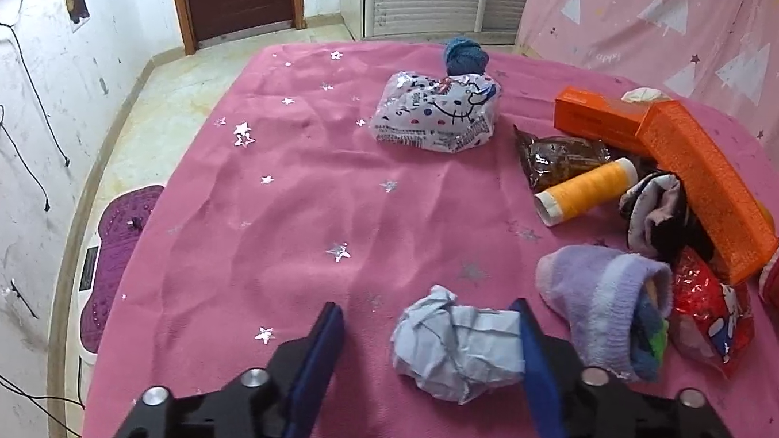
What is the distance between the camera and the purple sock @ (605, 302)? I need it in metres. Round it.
roughly 0.10 metres
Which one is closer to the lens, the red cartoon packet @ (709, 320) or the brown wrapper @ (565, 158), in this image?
the red cartoon packet
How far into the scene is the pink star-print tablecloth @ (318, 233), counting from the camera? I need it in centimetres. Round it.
roughly 15 centimetres
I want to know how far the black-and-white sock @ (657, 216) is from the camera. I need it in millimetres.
roughly 119 millimetres
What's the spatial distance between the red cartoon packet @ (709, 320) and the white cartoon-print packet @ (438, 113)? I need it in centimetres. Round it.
roughly 17 centimetres
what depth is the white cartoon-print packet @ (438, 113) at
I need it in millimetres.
roughly 184 millimetres
